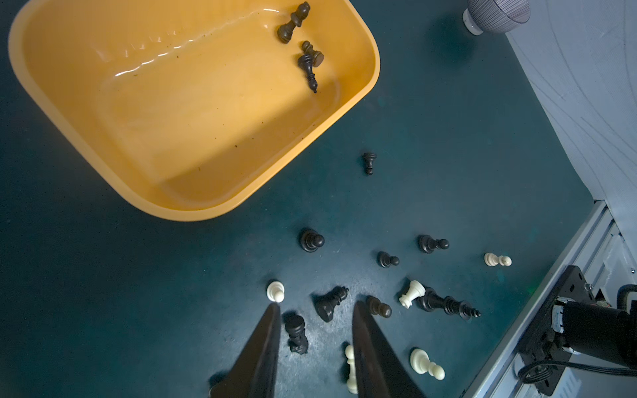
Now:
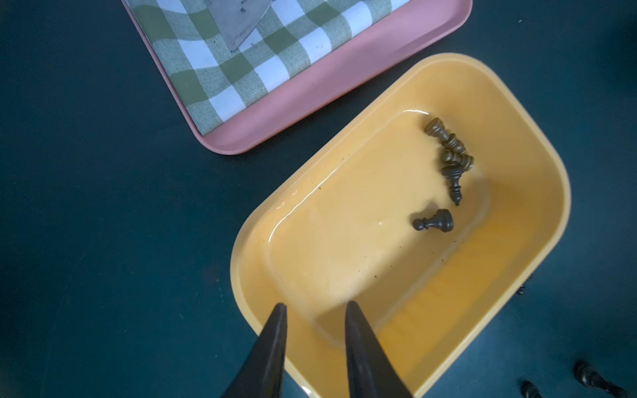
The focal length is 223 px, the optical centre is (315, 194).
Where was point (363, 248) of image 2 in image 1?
[223, 118]
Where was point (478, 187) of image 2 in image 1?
[333, 85]
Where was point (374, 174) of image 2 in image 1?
[237, 56]
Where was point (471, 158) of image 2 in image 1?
[319, 53]
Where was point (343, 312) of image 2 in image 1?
[198, 176]
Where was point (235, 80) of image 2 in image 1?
out of view
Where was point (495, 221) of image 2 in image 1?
[342, 102]
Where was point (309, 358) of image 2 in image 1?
[130, 181]
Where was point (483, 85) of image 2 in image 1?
out of view
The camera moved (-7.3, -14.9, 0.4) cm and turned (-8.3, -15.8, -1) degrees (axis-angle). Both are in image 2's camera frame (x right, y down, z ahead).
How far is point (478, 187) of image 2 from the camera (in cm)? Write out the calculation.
Match in image 1: (333, 85)
Lens distortion: small, but non-square pixels can throw off triangulation
Depth ≈ 22.3 cm
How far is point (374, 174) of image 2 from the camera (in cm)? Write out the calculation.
Match in image 1: (237, 56)
Lens distortion: small, but non-square pixels can throw off triangulation
Depth ≈ 21.7 cm
